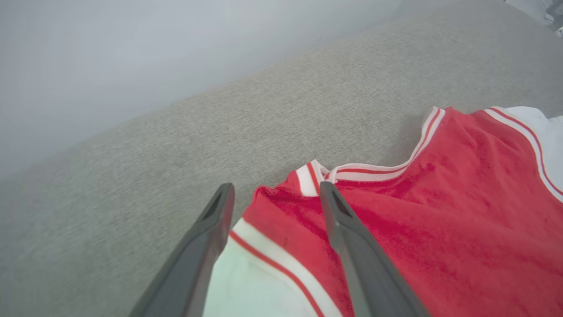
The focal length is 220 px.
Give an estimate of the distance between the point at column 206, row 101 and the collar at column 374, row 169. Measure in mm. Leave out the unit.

180

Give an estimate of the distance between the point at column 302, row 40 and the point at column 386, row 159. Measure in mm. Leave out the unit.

291

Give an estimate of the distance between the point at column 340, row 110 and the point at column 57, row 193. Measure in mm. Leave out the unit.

277

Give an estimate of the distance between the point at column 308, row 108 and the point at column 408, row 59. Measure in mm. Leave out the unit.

165

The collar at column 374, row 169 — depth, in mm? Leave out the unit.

182

